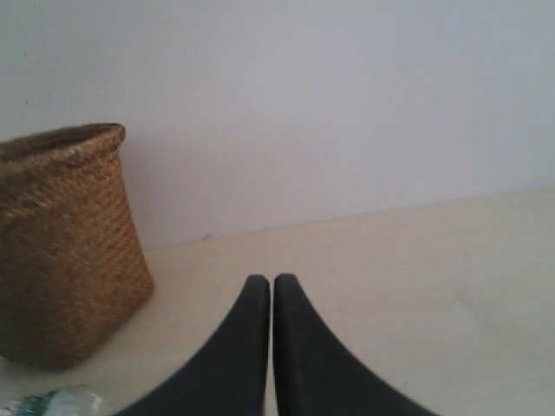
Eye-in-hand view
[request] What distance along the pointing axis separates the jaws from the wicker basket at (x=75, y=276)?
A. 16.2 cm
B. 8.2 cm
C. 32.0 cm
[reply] C
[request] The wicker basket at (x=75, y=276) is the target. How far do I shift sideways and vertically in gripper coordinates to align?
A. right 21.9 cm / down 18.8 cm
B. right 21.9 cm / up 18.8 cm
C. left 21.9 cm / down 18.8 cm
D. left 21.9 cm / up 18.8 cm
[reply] C
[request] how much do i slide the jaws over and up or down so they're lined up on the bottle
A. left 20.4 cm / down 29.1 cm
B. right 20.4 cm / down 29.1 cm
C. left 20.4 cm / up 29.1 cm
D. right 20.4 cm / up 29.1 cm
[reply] A
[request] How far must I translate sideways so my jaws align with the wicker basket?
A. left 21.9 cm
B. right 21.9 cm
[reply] A
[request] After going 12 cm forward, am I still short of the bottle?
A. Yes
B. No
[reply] A
